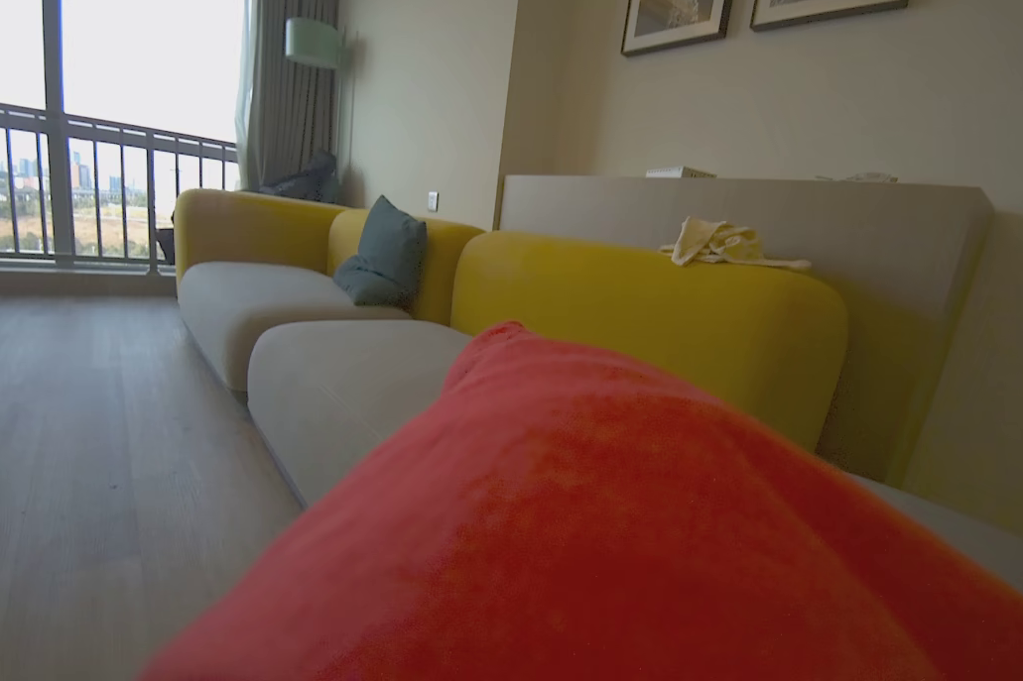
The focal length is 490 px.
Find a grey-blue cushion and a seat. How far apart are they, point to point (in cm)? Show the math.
Grey-blue cushion: pixel (383, 254), depth ≈ 163.7 cm
Seat: pixel (343, 385), depth ≈ 91.4 cm
Offset across the image ≈ 38.3 cm
Depth offset = 163.7 - 91.4 = 72.3 cm
Straight-line distance = sqrt(offset across the image^2 + depth offset^2) = sqrt(38.3^2 + 72.3^2) = 81.8 cm
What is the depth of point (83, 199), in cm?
259.5
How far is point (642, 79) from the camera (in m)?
1.685
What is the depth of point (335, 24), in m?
2.956
